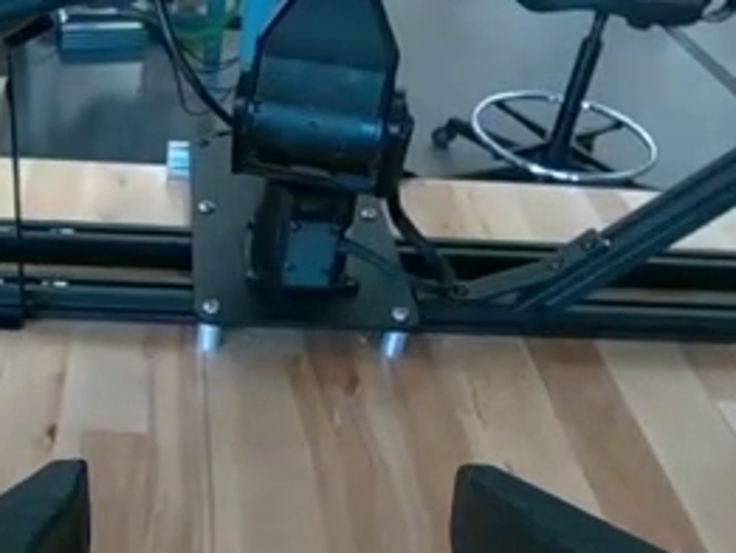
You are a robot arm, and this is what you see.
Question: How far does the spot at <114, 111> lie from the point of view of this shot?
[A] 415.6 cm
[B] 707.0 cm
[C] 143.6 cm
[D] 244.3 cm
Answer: D

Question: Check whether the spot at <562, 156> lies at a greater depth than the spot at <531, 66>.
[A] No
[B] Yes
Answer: A

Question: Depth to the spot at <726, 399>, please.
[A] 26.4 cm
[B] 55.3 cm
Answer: B

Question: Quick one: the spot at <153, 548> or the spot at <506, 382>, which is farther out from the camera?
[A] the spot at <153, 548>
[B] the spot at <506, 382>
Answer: B

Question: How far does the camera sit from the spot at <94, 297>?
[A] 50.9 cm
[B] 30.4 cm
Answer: A

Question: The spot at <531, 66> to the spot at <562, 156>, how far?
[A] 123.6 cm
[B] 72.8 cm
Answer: B

